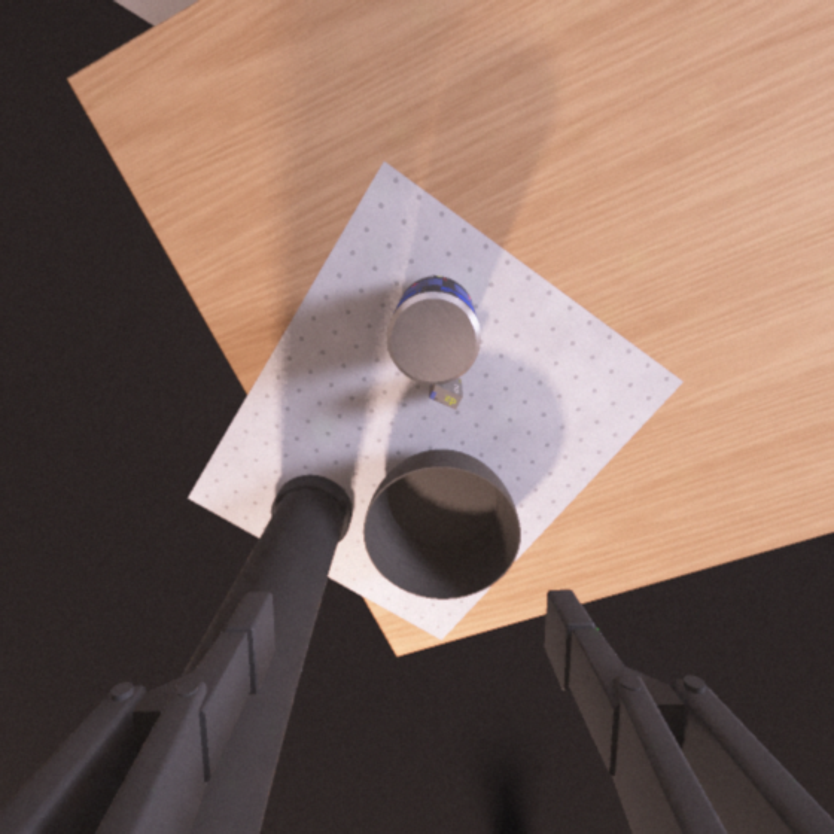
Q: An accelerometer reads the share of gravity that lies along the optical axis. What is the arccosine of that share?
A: 22 deg
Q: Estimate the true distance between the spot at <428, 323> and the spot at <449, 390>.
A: 0.10 meters
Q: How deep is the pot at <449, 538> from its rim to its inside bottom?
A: 0.07 meters
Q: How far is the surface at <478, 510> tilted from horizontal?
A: 0 deg
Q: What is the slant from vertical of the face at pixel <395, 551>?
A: 14 deg
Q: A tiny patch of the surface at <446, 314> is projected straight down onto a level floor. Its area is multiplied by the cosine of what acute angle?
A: 0 deg
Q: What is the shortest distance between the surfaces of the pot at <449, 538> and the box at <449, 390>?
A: 0.05 meters
